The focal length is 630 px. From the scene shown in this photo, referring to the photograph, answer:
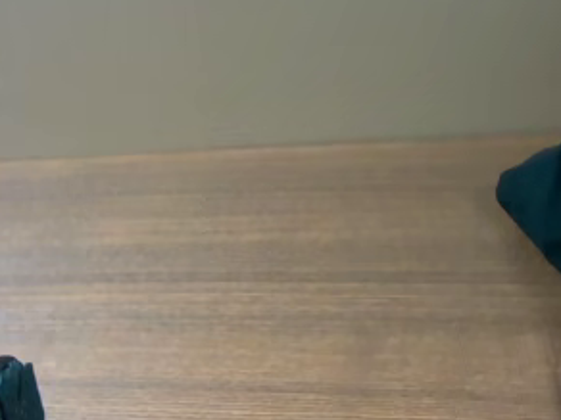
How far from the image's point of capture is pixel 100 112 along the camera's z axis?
26.06 inches

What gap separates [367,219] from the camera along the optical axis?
0.498 m

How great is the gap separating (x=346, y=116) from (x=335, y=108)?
0.046 feet

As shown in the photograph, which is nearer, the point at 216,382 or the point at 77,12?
the point at 216,382

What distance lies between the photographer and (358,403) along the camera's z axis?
0.339 metres

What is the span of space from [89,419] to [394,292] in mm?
198

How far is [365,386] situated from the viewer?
349mm

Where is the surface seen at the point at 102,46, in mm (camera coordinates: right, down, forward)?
(-175, -163, 621)

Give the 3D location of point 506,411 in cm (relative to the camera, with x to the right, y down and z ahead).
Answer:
(11.6, 10.3, 31.8)

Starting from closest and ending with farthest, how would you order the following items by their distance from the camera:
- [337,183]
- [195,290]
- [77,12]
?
1. [195,290]
2. [337,183]
3. [77,12]

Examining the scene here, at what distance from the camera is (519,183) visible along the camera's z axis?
17.29 inches

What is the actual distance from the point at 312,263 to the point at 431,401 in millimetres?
150

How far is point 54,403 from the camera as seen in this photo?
375 millimetres

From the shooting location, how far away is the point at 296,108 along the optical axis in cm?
62.2

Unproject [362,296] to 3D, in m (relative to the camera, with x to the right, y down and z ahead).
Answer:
(0.055, 0.057, 0.417)

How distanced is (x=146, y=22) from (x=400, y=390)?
42.7cm

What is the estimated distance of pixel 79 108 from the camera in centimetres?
66.3

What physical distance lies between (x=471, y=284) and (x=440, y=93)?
24.3 cm

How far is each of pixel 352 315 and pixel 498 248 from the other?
0.402ft

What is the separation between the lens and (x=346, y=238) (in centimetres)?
48.0

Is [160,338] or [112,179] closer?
[160,338]

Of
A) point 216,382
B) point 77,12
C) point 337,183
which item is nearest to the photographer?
point 216,382
